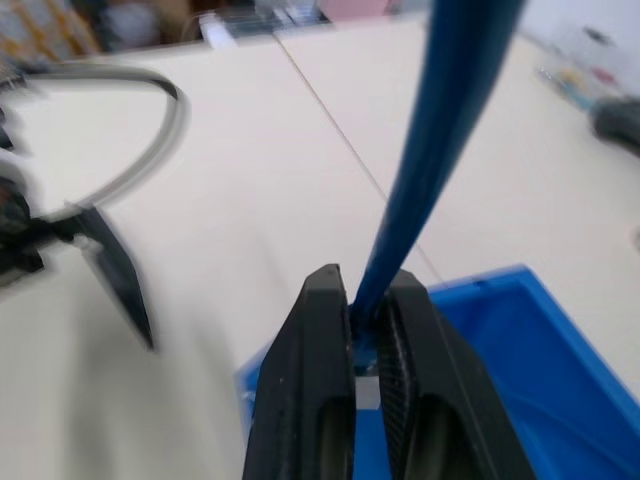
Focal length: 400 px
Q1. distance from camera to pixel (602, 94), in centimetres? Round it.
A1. Approximately 53 centimeters.

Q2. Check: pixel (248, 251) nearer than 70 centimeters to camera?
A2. Yes

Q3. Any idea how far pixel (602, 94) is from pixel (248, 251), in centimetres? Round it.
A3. The distance is about 53 centimeters.

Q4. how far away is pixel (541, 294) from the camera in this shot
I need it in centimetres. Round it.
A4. Estimated at 21 centimeters.

